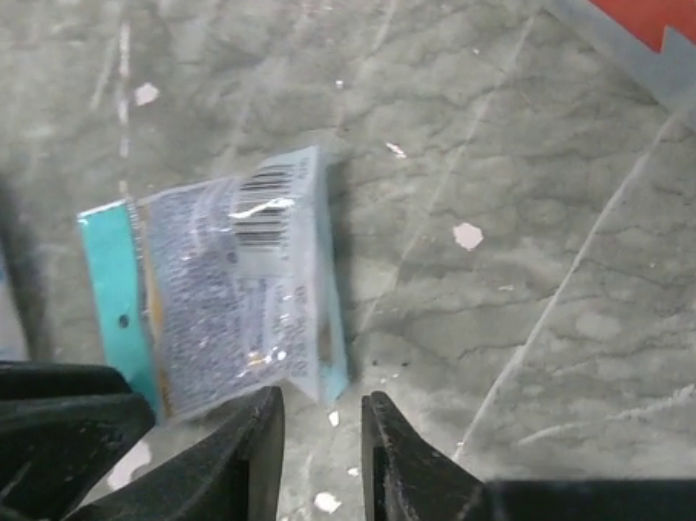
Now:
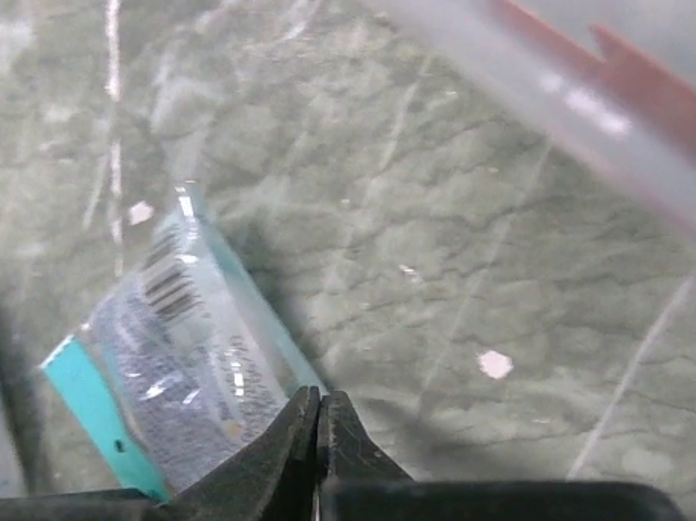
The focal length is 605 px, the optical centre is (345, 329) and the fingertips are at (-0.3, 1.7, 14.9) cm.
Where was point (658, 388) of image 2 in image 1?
[612, 256]
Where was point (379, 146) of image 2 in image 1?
[373, 28]
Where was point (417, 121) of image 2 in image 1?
[409, 4]
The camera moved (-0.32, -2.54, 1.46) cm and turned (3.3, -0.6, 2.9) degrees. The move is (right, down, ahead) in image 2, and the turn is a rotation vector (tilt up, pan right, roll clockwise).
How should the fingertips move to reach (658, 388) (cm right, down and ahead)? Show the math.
Match in image 1: (612, 256)
Lens distortion: small
Without the rotation = (612, 256) rotated by (-3.3, 0.6, -2.9) degrees = (615, 277)
Shift in y = 277 - 388 = -111 px
Pixels from centre = 277 - 329 = -52 px
Depth = (focal length * move down - pixels from centre * move ahead) / shift = (605 * (-2.54) - (-52) * 1.46) / (-111) = (-1536.7 - (-75.92)) / (-111) = -1460.78 / (-111) = 13.2 cm
Right of the camera = (x - centre x) * depth / focal length = (658 - 345) * 13.2 / 605 = 6.8 cm
Down from the camera = (y - centre y) * depth / focal length = (388 - 329) * 13.2 / 605 = 1.3 cm
Offset = (right, down, depth) - fingertips = (6.8, 1.3, 13.2) - (-0.3, 1.7, 14.9) = (7.1, -0.4, -1.7) cm
Between the fingers? no
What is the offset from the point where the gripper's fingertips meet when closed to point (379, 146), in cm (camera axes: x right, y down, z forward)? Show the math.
Match in image 1: (373, 28)
Lens distortion: small
Without the rotation = (373, 28) rotated by (-3.3, 0.6, -2.9) degrees = (365, 69)
Shift in y = 69 - 146 = -77 px
Pixels from centre = 69 - 329 = -260 px
Depth = (focal length * move down - pixels from centre * move ahead) / shift = (605 * (-2.54) - (-260) * 1.46) / (-77) = (-1536.7 - (-379.6)) / (-77) = -1157.1 / (-77) = 15.0 cm
Right of the camera = (x - centre x) * depth / focal length = (379 - 345) * 15.0 / 605 = 0.8 cm
Down from the camera = (y - centre y) * depth / focal length = (146 - 329) * 15.0 / 605 = -4.5 cm
Offset = (right, down, depth) - fingertips = (0.8, -4.5, 15.0) - (-0.3, 1.7, 14.9) = (1.1, -6.2, 0.1) cm
Between the fingers? no
